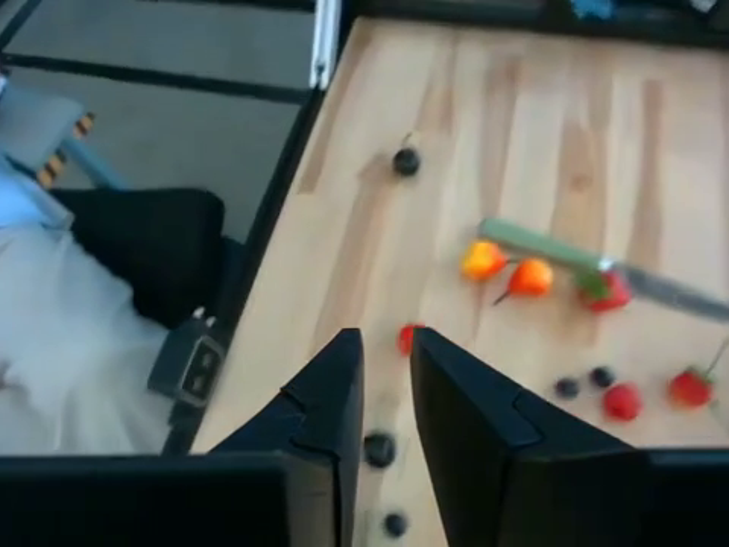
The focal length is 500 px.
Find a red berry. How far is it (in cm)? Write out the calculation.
Pixel: (620, 397)
Opposite edges: (603, 401), (641, 401)
Span in pixels = 641 − 603 = 38 px
True span ≈ 2.4 cm
Distance = focal length × true span ÷ span in pixels = 500 × 2.4 ÷ 38 = 31.6 cm
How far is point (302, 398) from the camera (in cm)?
7.4
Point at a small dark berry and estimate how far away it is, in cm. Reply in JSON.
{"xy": [567, 386], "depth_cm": 34.9}
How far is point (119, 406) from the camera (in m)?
0.435
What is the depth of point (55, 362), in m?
0.448
